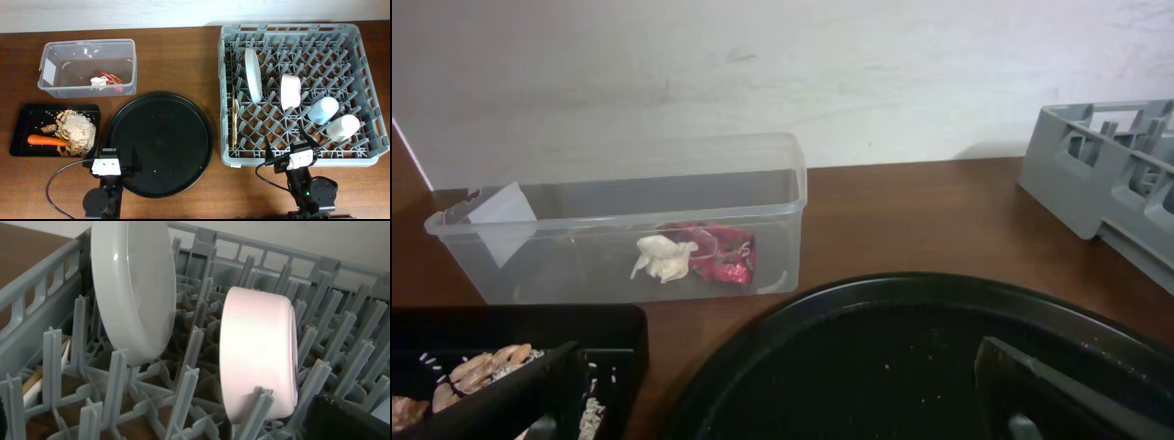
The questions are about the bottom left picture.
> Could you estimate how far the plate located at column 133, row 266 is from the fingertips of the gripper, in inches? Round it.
6 in
